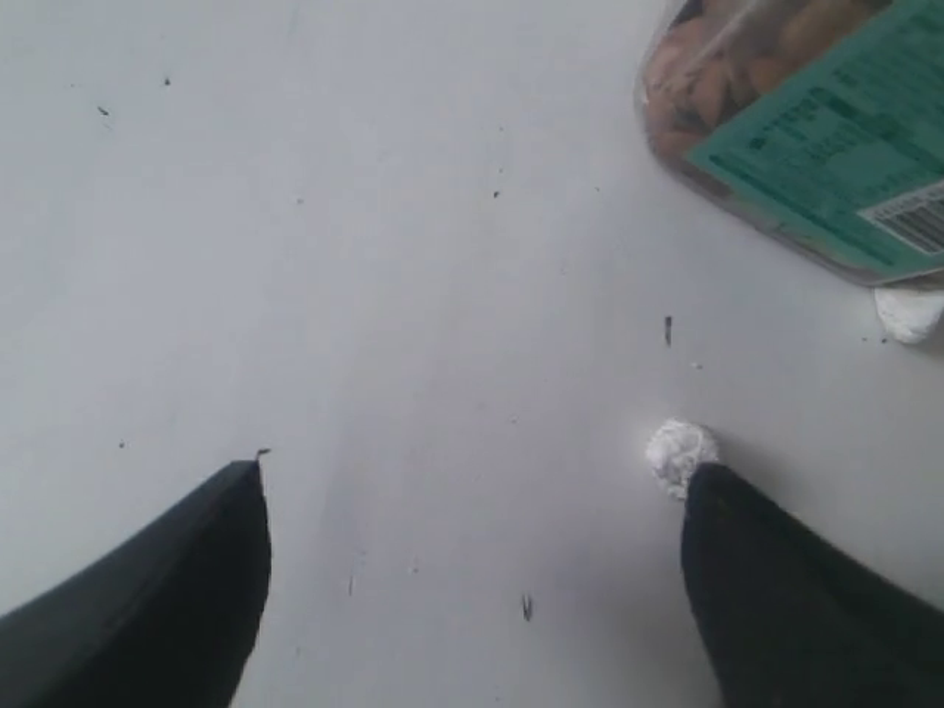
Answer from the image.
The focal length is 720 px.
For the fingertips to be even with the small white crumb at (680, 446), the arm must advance 5 cm.
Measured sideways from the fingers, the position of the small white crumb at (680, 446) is 5 cm to the right.
